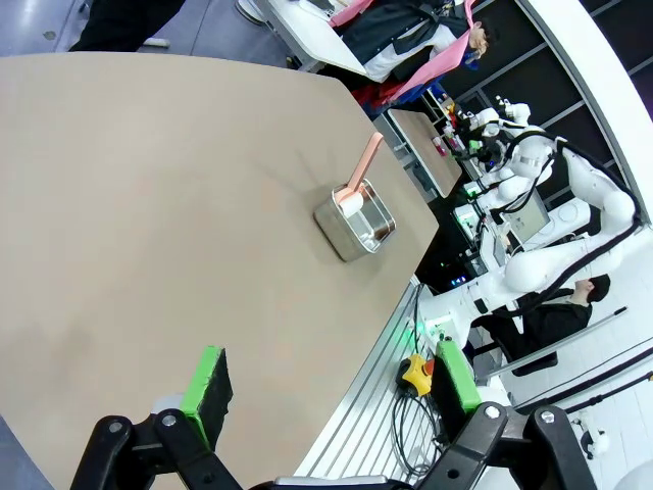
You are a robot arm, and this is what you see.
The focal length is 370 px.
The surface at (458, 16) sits 1.6 meters from the camera.
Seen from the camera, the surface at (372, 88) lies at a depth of 2.1 meters.
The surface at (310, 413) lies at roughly 0.4 meters from the camera.
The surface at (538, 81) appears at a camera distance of 3.8 meters.
